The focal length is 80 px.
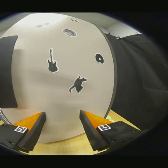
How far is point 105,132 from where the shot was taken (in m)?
0.070

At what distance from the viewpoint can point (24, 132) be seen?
0.048 meters

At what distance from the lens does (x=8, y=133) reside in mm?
32

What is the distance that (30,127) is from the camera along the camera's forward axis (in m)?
0.069

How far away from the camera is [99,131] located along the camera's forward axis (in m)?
0.077
